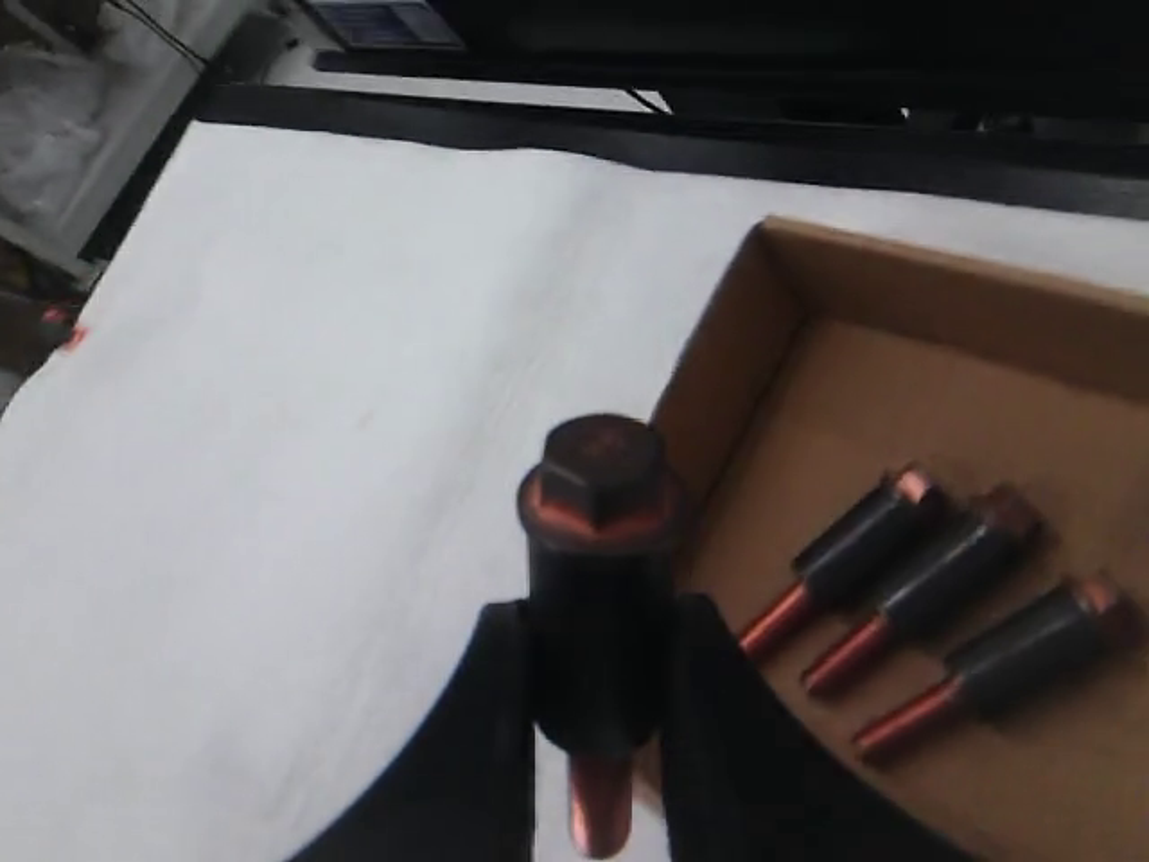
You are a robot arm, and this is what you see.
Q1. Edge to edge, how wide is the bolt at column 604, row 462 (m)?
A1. Just about 0.014 m.

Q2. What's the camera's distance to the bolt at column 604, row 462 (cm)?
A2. Roughly 9.5 cm from the viewpoint.

